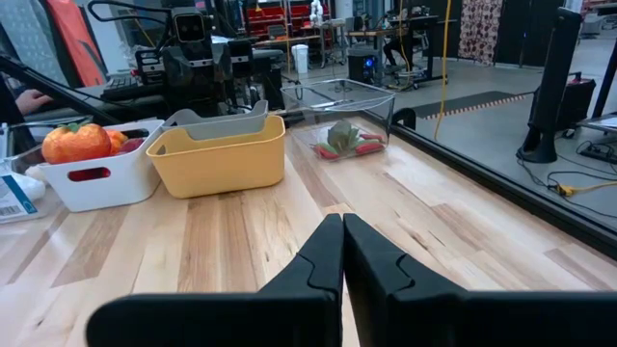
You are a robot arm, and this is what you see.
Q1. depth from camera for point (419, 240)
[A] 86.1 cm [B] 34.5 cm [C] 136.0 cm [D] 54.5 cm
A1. B

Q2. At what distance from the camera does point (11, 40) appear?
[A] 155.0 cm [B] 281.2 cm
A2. B

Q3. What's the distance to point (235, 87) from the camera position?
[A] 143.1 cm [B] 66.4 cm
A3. B

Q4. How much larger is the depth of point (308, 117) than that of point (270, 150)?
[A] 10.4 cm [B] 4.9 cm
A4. A

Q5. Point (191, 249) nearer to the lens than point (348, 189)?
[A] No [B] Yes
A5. B

